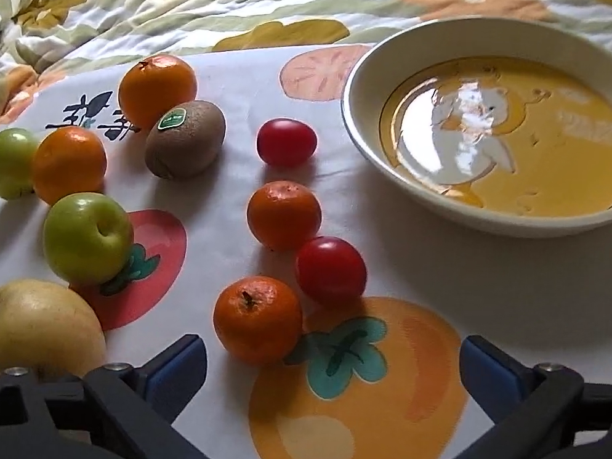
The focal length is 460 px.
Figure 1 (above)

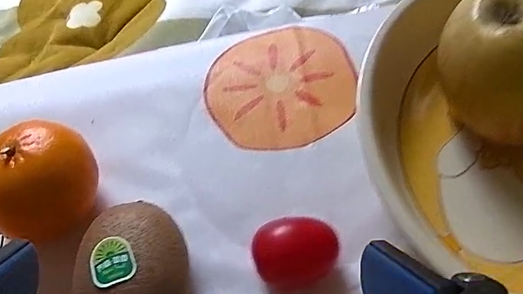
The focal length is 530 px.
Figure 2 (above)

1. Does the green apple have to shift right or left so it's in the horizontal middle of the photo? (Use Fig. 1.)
Right.
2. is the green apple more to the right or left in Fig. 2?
Right.
